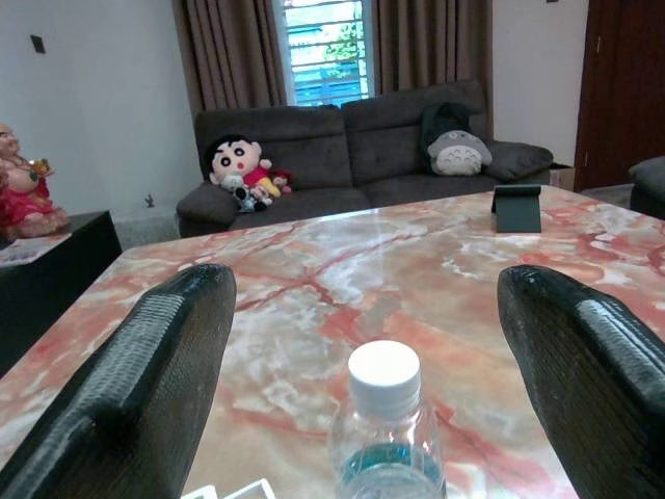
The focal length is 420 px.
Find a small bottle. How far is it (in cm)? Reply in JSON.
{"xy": [384, 444], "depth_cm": 16.5}
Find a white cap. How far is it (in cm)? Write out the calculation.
Pixel: (384, 368)
Edges: (384, 341), (384, 418)
Span in the image = 418 - 341 = 77 px
Actual span: about 3.2 cm
Depth = focal length * actual span / span in the image = 420 * 3.2 / 77 = 17.5 cm
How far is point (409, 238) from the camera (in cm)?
67.2
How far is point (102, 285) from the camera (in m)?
0.646
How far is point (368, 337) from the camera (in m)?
0.425
